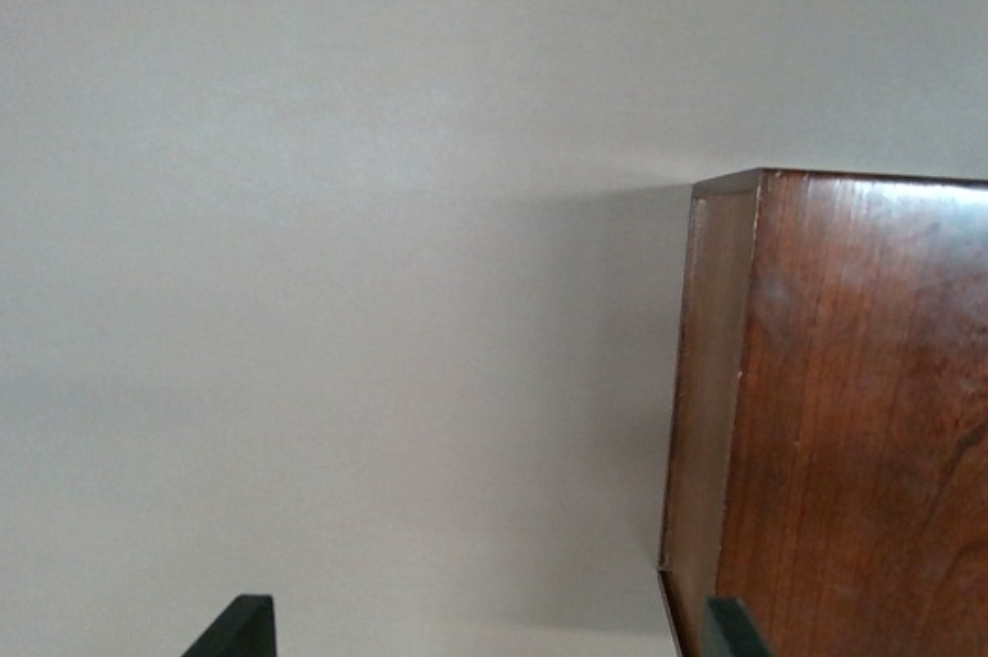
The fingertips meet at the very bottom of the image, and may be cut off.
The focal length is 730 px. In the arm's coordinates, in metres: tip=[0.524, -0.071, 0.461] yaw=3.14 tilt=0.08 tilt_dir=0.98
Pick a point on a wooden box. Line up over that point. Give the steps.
Wooden box: pixel (900, 442)
Going straight down, the gripper lands at: (546, 348)
Offset right in the picture ≈ 0.207 m
Offset up in the picture ≈ -0.029 m
Picture right, in the arm's axes = (cos(yaw), sin(yaw)) = (cos(3.14), sin(3.14)) = (-1.000, 0.002)
Picture up, in the arm's axes = (-sin(yaw), cos(yaw)) = (-0.002, -1.000)
Move = offset right × picture right + offset up × picture up = 0.207 × (-1.000, 0.002) + (-0.029) × (-0.002, -1.000) = (-0.207, 0.029) m
New position = tip + move = (0.524, -0.071) + (-0.207, 0.029) = (0.317, -0.042) m
Length of the move = √((-0.207)² + 0.029²) = 0.209 m
Lined up before moving (within 0.02 m)? 0.209 ≥ 0.02, so no
